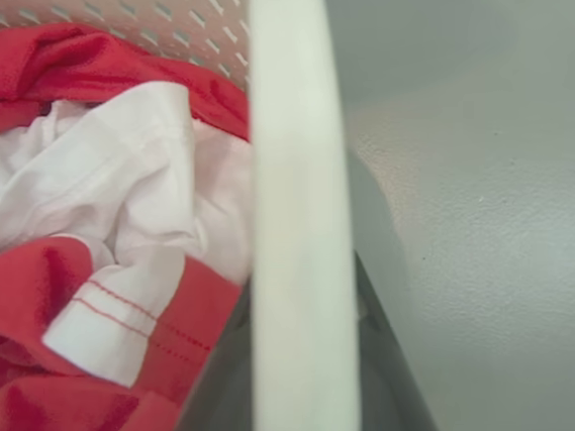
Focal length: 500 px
depth to the spot at pixel (471, 205) (m):
0.188
the spot at pixel (420, 253) depth from viewpoint (m):
0.189
the spot at pixel (423, 12) camera depth (m):
0.204
distance camera to the spot at pixel (539, 219) (m):
0.181
